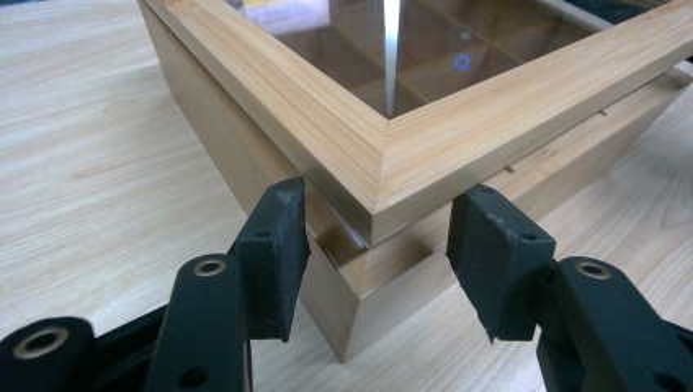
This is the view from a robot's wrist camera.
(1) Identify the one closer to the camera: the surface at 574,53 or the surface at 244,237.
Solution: surface at 244,237
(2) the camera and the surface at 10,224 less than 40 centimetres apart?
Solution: yes
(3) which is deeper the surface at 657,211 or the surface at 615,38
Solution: surface at 657,211
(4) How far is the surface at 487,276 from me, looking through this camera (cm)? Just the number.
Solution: 8.1
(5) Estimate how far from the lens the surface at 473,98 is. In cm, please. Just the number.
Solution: 10.1
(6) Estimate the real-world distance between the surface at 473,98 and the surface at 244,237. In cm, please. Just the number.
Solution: 7.3
